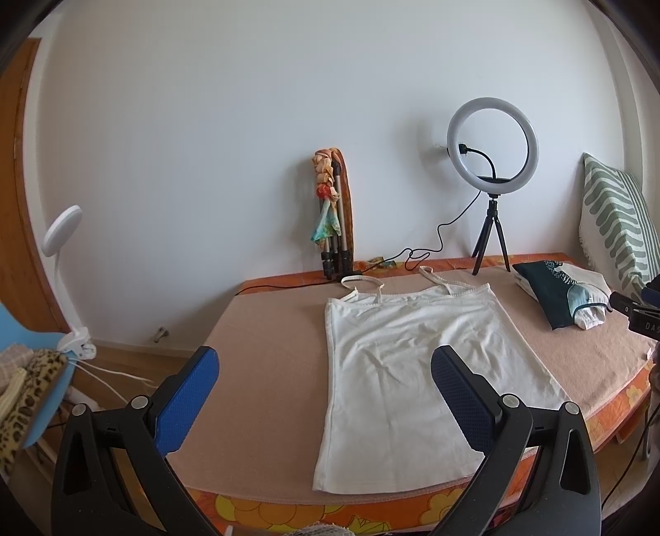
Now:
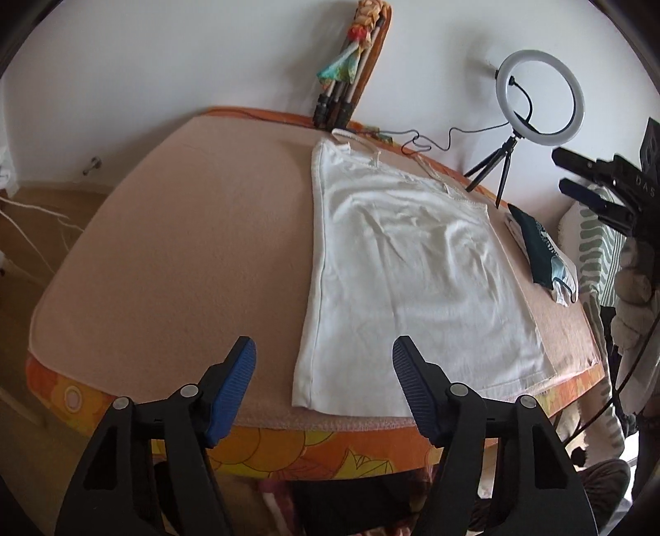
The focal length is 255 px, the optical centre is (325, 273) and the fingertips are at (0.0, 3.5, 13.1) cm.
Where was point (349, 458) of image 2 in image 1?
[354, 521]
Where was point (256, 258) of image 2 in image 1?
[290, 408]
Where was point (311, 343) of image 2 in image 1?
[325, 454]
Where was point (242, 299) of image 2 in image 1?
[283, 435]
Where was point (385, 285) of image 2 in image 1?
[382, 407]
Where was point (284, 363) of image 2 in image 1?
[309, 467]
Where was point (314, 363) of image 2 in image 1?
[327, 466]
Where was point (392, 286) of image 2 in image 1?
[387, 406]
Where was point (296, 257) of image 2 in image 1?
[317, 403]
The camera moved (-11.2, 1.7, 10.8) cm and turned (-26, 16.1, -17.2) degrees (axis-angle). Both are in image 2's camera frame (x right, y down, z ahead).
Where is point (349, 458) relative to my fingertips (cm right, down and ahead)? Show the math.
Same point in image 1: (354, 521)
Lens distortion: too large to triangulate
Depth by eye: about 14.7 cm
Right of the camera: about 1.7 cm
Down from the camera: about 13.4 cm
Offset = (right, down, depth) - fingertips = (1.7, 13.4, 14.7) - (0.0, 3.5, 13.1) = (1.7, 9.9, 1.6) cm
Between the fingers? no
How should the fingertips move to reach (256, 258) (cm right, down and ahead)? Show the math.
Same point in image 1: (290, 408)
Lens distortion: too large to triangulate
Depth by eye: about 23.1 cm
Right of the camera: about -6.5 cm
Down from the camera: about -1.4 cm
Offset = (right, down, depth) - fingertips = (-6.5, -1.4, 23.1) - (0.0, 3.5, 13.1) = (-6.5, -4.9, 10.0) cm
Between the fingers? no
